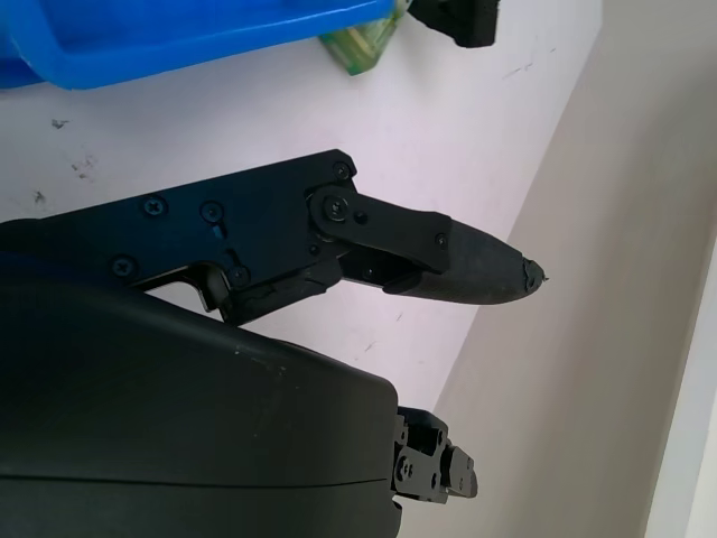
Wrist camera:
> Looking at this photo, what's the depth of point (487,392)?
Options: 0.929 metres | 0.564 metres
0.564 metres
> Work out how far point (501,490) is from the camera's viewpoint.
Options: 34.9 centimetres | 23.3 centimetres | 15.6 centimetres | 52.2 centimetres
52.2 centimetres
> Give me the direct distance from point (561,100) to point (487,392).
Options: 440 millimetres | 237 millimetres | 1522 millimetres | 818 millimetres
440 millimetres
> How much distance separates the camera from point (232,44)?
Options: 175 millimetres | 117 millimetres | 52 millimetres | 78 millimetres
175 millimetres
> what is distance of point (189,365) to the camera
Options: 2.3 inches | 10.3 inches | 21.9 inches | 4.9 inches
2.3 inches
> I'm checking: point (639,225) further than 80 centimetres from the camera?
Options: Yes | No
No
